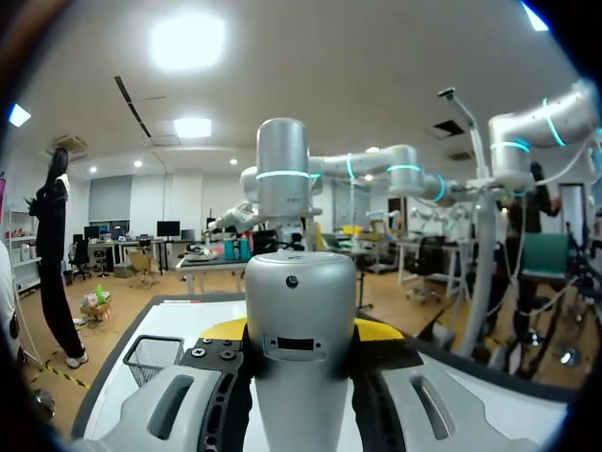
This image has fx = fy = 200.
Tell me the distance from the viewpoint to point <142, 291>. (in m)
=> Depth: 2.52 metres.
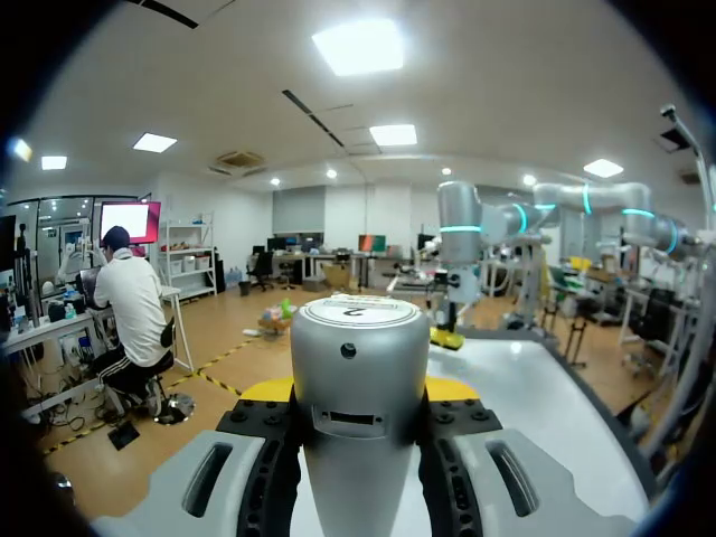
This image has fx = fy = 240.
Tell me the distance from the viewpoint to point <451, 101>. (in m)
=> Depth: 1.92 metres.
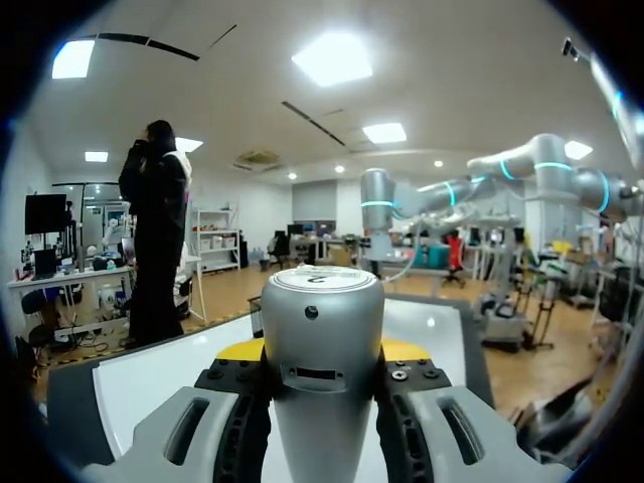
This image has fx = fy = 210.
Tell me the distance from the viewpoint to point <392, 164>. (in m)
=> Depth: 4.35 metres.
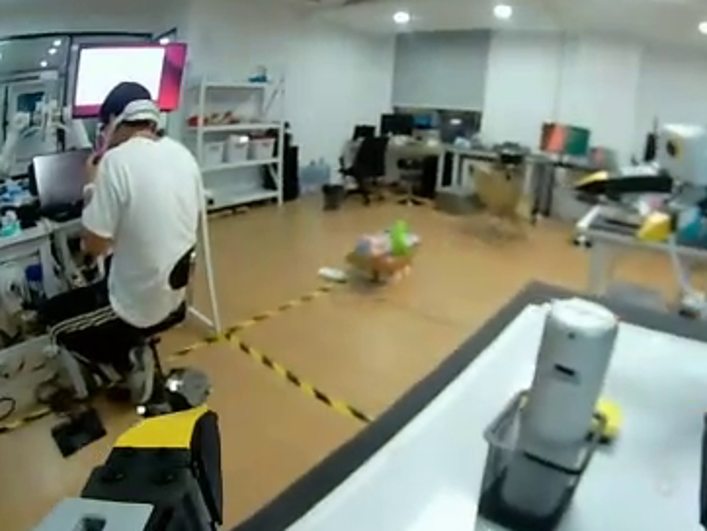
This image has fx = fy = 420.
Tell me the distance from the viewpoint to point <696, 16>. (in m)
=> Depth: 2.35 metres.
